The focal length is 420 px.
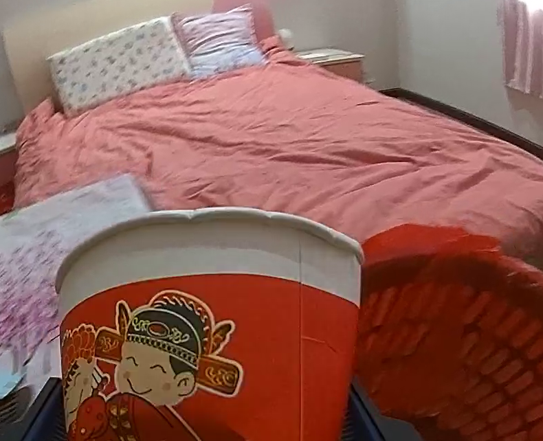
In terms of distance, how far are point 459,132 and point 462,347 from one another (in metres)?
1.054

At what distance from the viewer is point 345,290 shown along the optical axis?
0.106 meters

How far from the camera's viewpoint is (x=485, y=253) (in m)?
0.340

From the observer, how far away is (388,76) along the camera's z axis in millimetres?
3094

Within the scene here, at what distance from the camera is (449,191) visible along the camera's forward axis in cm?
93.3

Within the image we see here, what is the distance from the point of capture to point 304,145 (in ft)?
4.054

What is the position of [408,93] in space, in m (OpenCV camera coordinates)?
(1.087, -0.998, 3.105)

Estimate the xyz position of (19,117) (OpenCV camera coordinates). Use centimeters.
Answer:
(-136.2, -62.0, 201.4)

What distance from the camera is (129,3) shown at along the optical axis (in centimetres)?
198.4

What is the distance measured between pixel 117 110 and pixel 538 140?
2358mm

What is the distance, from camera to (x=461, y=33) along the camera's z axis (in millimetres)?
2447

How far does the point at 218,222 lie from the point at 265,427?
0.048 m

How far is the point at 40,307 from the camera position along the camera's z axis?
318 mm

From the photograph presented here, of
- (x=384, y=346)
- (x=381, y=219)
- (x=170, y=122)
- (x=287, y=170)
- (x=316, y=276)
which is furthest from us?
(x=170, y=122)

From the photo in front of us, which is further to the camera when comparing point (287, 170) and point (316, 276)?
point (287, 170)

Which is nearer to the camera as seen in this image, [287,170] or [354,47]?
[287,170]

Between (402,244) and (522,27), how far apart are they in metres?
2.395

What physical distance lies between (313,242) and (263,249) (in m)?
0.014

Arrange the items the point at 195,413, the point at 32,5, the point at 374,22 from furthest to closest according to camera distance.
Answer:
the point at 374,22 > the point at 32,5 > the point at 195,413

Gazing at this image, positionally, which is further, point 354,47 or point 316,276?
point 354,47

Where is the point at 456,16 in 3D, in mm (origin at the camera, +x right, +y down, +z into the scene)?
(1273, -1379, 2425)

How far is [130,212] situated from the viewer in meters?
0.442

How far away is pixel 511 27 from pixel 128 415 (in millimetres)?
2707
